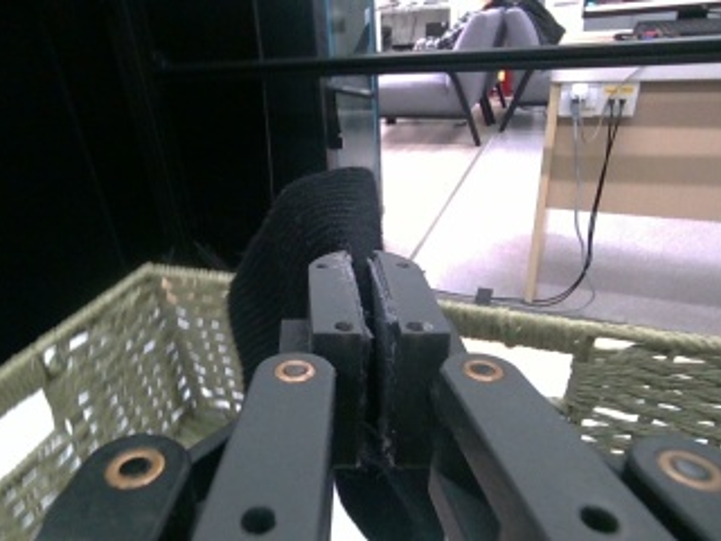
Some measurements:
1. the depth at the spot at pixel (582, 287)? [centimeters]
The range from the camera to the spot at pixel (582, 287) is 166.7 cm.
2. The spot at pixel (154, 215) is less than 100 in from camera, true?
Yes.
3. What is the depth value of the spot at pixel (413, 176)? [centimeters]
The spot at pixel (413, 176) appears at a camera distance of 273.8 cm.
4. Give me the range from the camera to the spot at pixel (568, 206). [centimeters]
The camera is separated from the spot at pixel (568, 206) by 141.0 cm.
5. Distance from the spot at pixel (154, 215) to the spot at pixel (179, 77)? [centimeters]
A string stretched from the spot at pixel (179, 77) to the spot at pixel (154, 215) would measure 44.8 cm.
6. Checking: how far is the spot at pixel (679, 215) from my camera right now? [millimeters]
In camera coordinates, the spot at pixel (679, 215) has a depth of 1323 mm.
